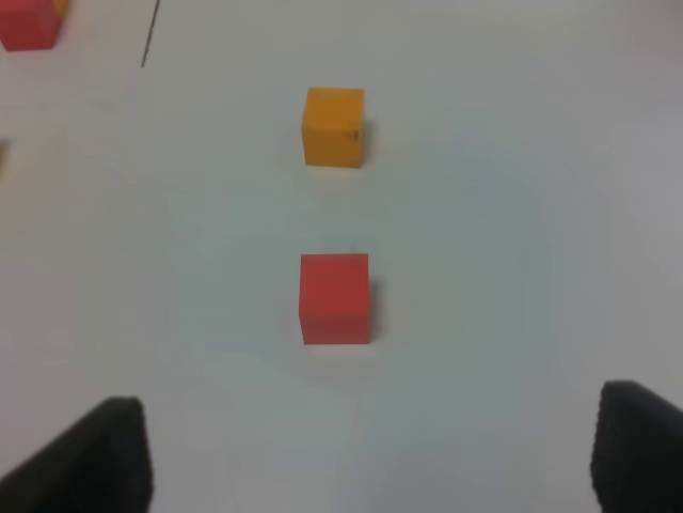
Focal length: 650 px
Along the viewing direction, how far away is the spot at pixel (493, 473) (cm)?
I'd estimate 34.7 cm.
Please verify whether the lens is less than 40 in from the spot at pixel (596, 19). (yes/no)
Yes.
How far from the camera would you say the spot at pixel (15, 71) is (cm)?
55.0 cm from the camera.
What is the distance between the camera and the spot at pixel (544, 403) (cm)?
36.9 cm from the camera.
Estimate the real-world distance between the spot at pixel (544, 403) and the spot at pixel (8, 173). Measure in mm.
roughly 404 mm
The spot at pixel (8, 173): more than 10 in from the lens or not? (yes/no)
Yes.
